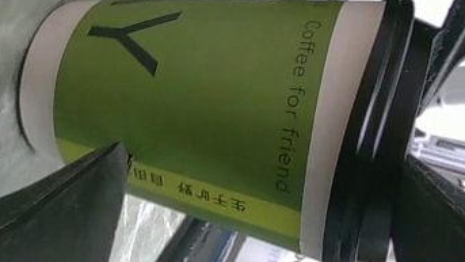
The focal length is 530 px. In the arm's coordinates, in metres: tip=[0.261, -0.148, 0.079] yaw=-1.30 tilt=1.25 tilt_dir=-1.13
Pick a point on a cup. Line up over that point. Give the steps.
Cup: pixel (206, 114)
Going straight down, the gripper lands at: (95, 118)
Offset right in the image ≈ 0.001 m
Offset up in the image ≈ 0.012 m
Image right, in the arm's axes = (cos(yaw), sin(yaw)) = (cos(-1.30), sin(-1.30)) = (0.267, -0.964)
Image up, in the arm's axes = (-sin(yaw), cos(yaw)) = (0.964, 0.267)
Move = offset right × image right + offset up × image up = 0.001 × (0.267, -0.964) + 0.012 × (0.964, 0.267) = (0.012, 0.002) m
Target = tip + move = (0.261, -0.148) + (0.012, 0.002) = (0.273, -0.146) m
Length of the move = √(0.012² + 0.002²) = 0.012 m
Lined up before the move (within 0.02 m)? 0.012 < 0.02, so yes
